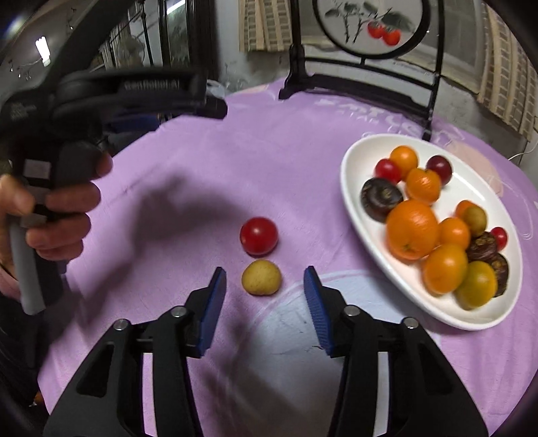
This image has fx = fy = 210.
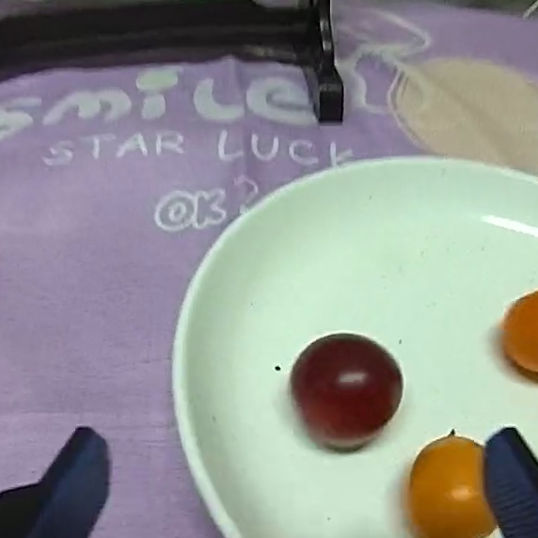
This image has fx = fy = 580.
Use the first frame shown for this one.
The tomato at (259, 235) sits 149 mm from the camera.
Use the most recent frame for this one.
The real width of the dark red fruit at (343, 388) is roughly 39 mm.
